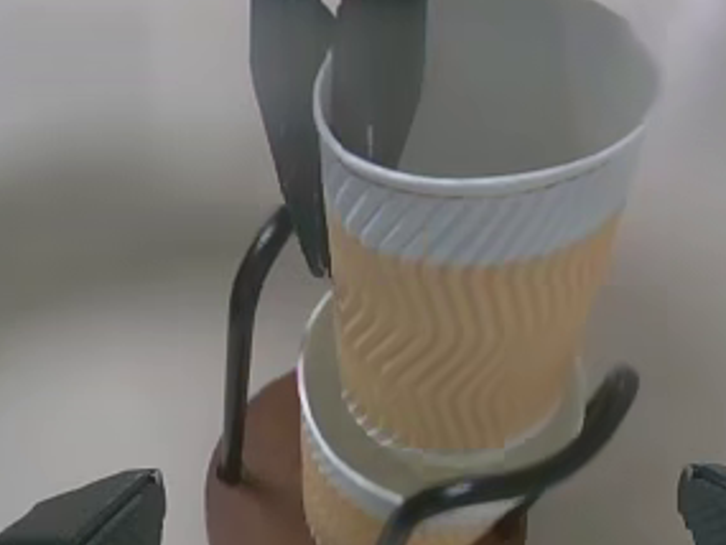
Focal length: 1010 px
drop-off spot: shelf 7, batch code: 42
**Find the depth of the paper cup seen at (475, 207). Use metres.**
0.175 m

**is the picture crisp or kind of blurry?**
it's kind of soft and blurry, without much fine detail.

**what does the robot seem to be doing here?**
stacking or unstacking cups

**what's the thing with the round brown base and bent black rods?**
it looks like a holder or rack for cups.

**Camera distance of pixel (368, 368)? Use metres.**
0.218 m

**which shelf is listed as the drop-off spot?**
the drop-off spot is shelf 7.

